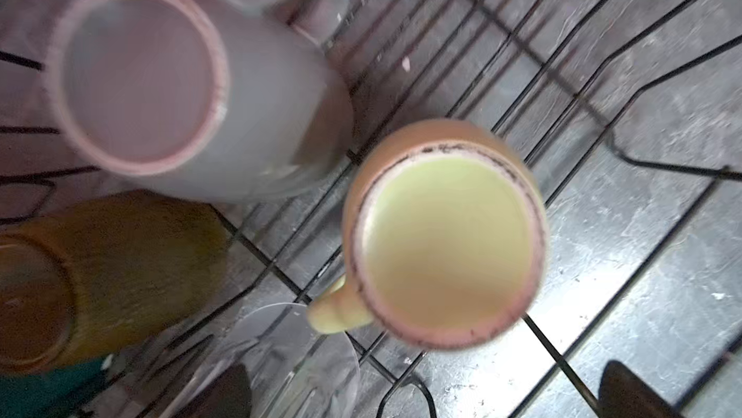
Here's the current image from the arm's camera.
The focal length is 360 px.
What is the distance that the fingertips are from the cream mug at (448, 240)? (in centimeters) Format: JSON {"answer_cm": 3.6}
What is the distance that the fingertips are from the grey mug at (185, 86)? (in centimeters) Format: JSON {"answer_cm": 10.4}
